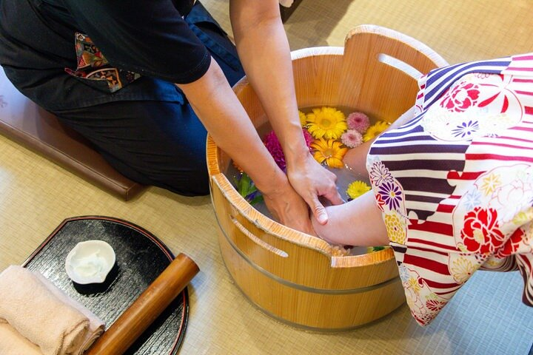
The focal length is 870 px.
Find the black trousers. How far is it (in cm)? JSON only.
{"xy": [158, 127], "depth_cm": 158.5}
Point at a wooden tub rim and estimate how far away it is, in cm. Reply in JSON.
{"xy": [277, 226], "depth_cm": 129.4}
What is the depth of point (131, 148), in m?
1.60
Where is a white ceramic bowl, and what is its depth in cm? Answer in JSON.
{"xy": [89, 262], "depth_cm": 156.7}
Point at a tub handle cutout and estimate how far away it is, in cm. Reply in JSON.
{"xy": [257, 239], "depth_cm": 133.7}
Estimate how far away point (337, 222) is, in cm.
140.8
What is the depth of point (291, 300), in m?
1.44
